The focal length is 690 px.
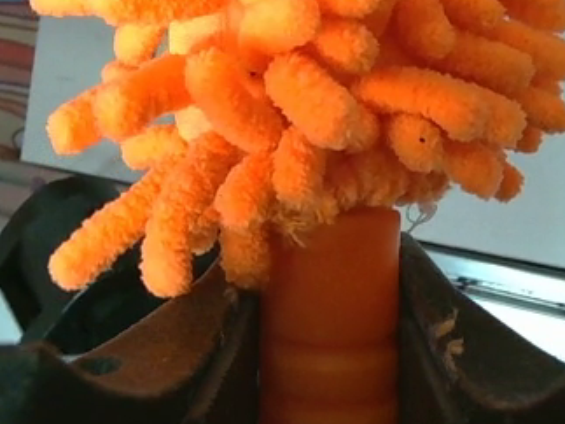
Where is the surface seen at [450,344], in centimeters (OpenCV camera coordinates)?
(2.1, 1.6, 8.5)

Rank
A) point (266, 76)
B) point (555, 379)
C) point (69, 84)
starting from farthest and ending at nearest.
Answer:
1. point (69, 84)
2. point (266, 76)
3. point (555, 379)

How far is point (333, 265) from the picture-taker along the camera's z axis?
10.9 centimetres

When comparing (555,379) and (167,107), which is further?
(167,107)

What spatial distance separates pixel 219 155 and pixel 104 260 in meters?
0.024

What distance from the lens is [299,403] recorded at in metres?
0.108

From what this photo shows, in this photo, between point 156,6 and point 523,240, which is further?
point 523,240

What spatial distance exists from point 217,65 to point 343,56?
0.018 m

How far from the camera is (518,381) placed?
72 mm

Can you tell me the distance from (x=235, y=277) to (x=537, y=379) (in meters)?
0.051

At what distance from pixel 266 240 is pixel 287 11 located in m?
0.035

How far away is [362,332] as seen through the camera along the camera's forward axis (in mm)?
109

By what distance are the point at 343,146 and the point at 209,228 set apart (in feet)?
0.078

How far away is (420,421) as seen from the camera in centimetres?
8.4

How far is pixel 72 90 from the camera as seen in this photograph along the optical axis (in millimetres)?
580

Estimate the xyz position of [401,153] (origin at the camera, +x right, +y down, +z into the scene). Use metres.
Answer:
(0.019, -0.009, 0.107)

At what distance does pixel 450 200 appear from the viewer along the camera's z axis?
14.44 inches

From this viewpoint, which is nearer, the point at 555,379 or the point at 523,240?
the point at 555,379

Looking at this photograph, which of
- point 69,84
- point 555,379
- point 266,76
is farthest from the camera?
point 69,84

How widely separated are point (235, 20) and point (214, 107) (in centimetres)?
1.5

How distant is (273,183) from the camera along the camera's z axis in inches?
4.05

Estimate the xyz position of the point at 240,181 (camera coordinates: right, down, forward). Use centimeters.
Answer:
(-0.6, -0.5, 10.2)

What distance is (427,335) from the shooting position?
8.9 cm
